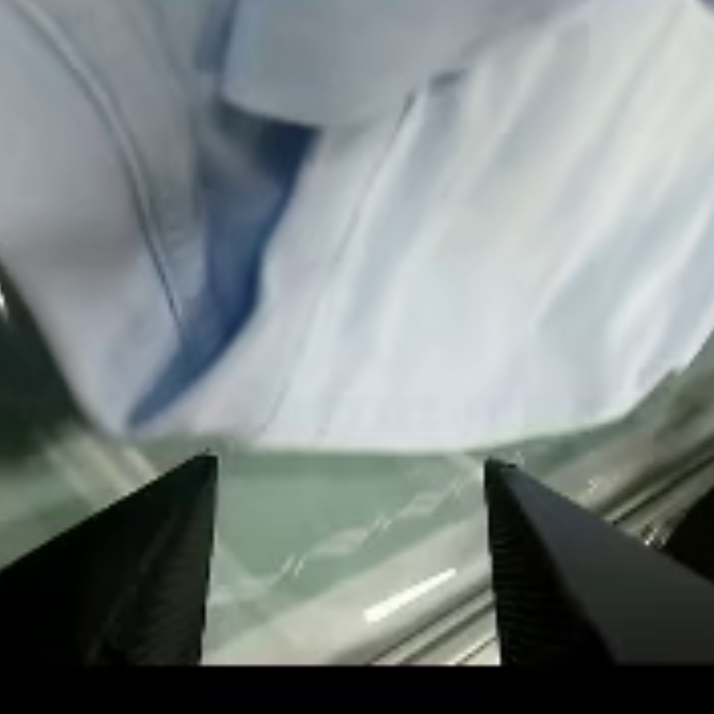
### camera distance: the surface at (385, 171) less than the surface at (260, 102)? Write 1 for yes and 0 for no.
0

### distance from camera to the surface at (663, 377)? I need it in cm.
I'd say 40.4 cm.

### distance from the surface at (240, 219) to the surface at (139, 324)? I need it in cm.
Around 2.5 cm.

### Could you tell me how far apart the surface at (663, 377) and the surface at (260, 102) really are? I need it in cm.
The distance is about 29.1 cm.

